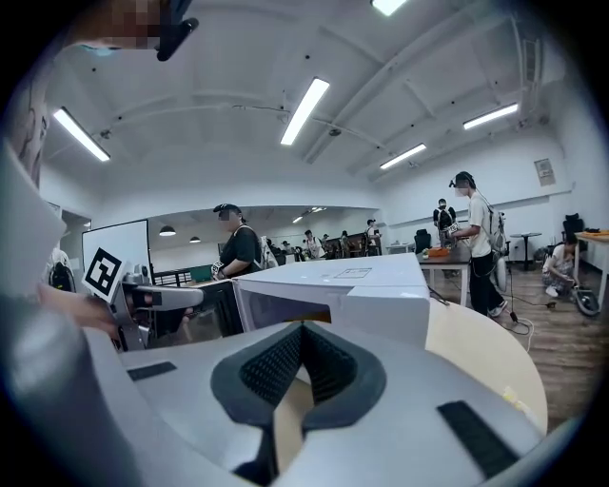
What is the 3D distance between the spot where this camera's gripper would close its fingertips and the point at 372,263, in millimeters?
240

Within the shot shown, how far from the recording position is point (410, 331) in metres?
0.105

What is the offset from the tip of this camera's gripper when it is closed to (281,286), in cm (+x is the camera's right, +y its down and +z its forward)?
(-3.8, 2.1, 15.3)

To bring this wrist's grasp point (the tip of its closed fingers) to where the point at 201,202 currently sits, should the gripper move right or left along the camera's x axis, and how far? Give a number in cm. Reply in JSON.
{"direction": "left", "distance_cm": 201.9}

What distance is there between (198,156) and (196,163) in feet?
0.549

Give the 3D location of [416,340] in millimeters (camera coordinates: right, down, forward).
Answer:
(105, 88, 101)

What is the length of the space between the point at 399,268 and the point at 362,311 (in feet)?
0.395

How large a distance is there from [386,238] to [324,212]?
2.591 metres

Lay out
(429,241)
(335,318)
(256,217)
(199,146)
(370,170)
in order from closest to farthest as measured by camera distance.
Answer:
(335,318)
(199,146)
(429,241)
(370,170)
(256,217)

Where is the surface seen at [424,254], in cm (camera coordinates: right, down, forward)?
(146.5, 9.4, 146.5)

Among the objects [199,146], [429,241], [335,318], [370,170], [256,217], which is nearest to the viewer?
[335,318]

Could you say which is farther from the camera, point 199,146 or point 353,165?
point 353,165

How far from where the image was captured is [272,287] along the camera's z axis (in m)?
0.277

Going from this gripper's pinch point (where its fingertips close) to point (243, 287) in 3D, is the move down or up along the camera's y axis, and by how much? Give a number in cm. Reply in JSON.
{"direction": "down", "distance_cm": 5.6}

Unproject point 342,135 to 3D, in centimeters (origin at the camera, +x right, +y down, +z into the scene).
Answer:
(80.8, -244.5, 264.4)

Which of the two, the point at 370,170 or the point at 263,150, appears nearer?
the point at 263,150

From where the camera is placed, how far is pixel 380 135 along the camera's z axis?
259.7 centimetres

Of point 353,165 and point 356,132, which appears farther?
point 353,165

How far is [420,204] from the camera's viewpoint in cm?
337.6

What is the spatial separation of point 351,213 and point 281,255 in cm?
381.5

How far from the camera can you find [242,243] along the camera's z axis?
118.0 cm

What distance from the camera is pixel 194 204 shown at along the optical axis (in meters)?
2.326

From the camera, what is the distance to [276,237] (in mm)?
5404

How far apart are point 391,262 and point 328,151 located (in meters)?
3.832

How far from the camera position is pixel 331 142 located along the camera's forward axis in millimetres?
2661

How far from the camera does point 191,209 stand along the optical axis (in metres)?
2.299

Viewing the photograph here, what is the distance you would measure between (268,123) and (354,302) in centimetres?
321.2
